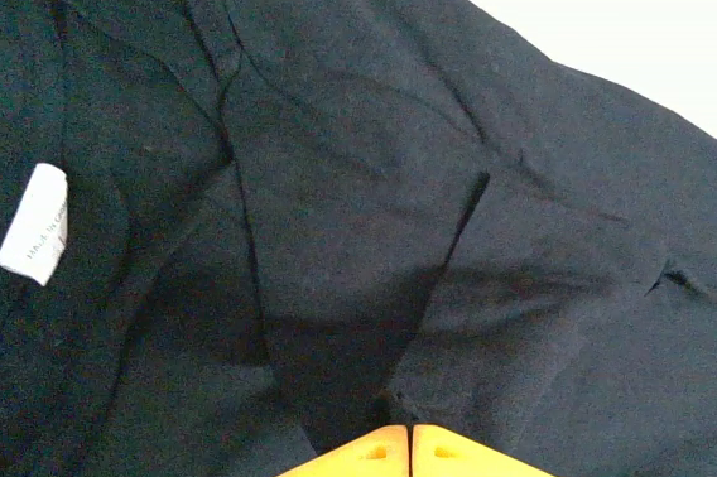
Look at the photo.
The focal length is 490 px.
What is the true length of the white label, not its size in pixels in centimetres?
~3.3 centimetres
